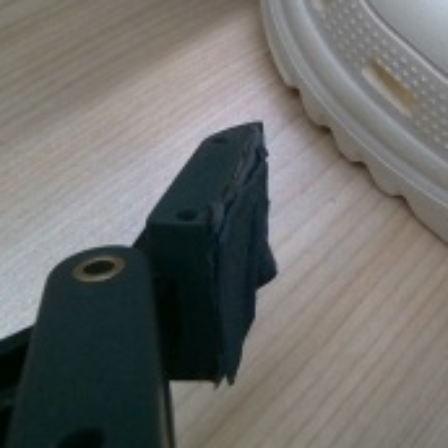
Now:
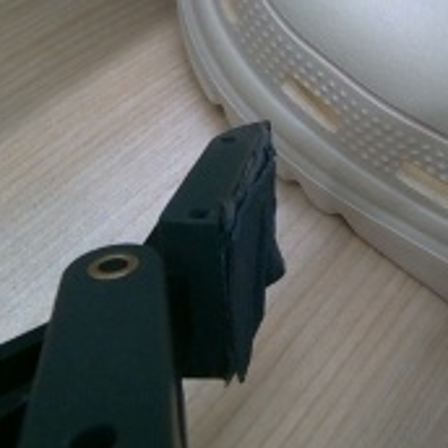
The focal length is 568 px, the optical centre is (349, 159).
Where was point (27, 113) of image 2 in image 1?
[117, 83]
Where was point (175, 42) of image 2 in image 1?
[254, 28]
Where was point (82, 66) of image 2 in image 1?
[167, 44]
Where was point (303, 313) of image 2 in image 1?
[363, 286]
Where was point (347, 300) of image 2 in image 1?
[404, 277]
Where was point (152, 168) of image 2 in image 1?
hidden
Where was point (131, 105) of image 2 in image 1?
[211, 83]
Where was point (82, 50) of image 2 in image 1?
[167, 30]
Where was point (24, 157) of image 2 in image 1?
[113, 123]
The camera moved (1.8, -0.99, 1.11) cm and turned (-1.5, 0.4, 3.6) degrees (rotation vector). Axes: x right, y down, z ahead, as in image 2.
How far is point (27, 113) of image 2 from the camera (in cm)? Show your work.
Same point in image 1: (117, 83)
Lens distortion: small
With the camera's turn undone = (117, 83) rotated by (1.5, -0.4, -3.6) degrees = (107, 83)
Parallax in x = 107 - 27 = 80 px
Pixels from centre = 107 - 349 = -242 px
Depth = (focal length * move right - pixels from centre * move ahead) / parallax = (568 * 1.8 - (-242) * 1.11) / 80 = (1022.4 - (-268.62)) / 80 = 1291.02 / 80 = 16.1 cm
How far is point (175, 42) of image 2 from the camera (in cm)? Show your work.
Same point in image 1: (254, 28)
Lens distortion: small
With the camera's turn undone = (254, 28) rotated by (1.5, -0.4, -3.6) degrees = (241, 18)
Parallax in x = 241 - 175 = 66 px
Pixels from centre = 241 - 349 = -108 px
Depth = (focal length * move right - pixels from centre * move ahead) / parallax = (568 * 1.8 - (-108) * 1.11) / 66 = (1022.4 - (-119.88)) / 66 = 1142.28 / 66 = 17.3 cm
